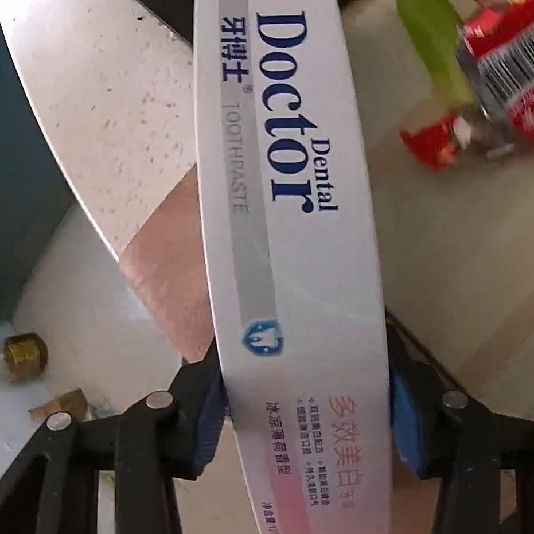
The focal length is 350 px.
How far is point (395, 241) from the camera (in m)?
0.136
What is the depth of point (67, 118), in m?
0.155
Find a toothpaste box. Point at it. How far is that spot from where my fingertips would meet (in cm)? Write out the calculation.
Where the fingertips would meet: pixel (303, 328), depth ≈ 13.1 cm
Toothpaste box: pixel (281, 160), depth ≈ 9.0 cm
Ahead = object depth - fingertip depth = 9.0 - 13.1 = -4.1 cm
Right of the fingertips ≈ -0.6 cm
Down from the fingertips ≈ -5.5 cm
Straight-line distance = sqrt(ahead^2 + right^2 + down^2) = sqrt((-4.1)^2 + (-0.6)^2 + (-5.5)^2) = 6.9 cm
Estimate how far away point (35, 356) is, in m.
0.997
